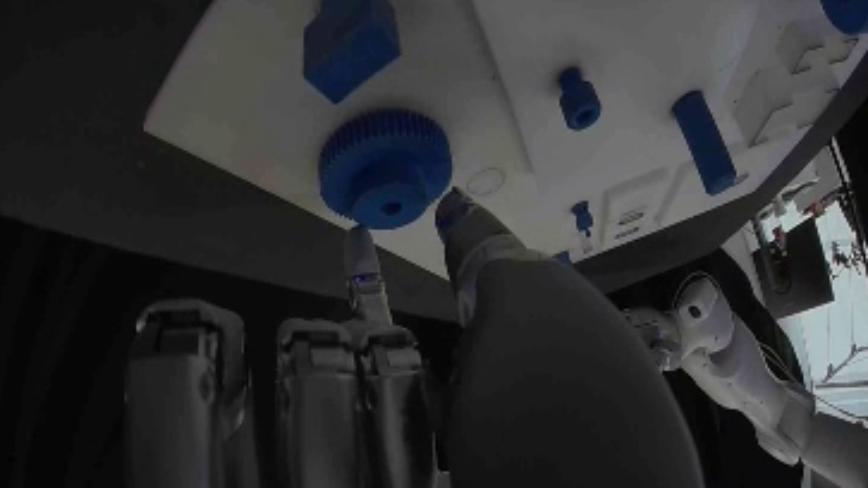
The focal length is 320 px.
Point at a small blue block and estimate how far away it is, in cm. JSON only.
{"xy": [352, 37], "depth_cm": 6.1}
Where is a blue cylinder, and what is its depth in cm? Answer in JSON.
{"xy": [579, 104], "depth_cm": 9.2}
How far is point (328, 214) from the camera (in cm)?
17.5
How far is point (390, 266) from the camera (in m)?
0.27
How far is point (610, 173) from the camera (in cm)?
19.6
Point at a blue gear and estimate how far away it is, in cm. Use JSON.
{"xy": [381, 168], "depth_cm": 12.3}
